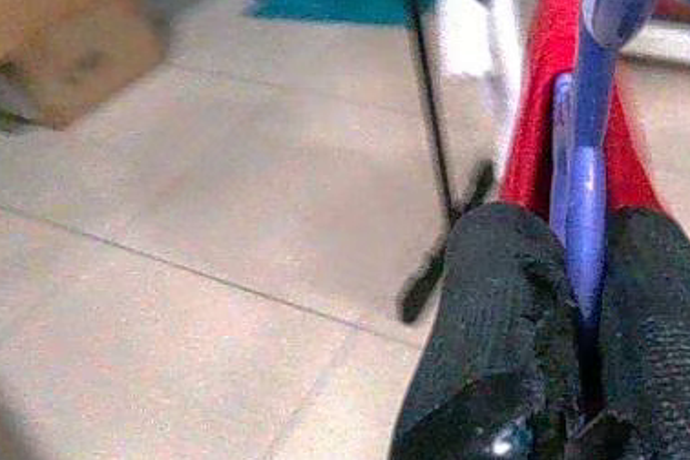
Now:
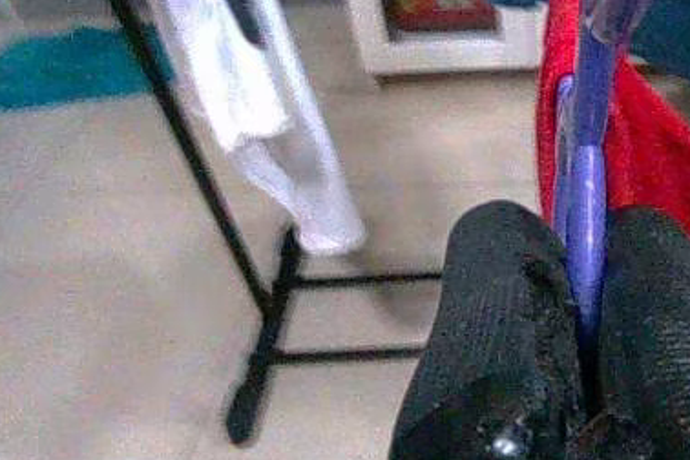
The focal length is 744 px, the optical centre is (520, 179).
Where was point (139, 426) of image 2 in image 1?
[338, 286]
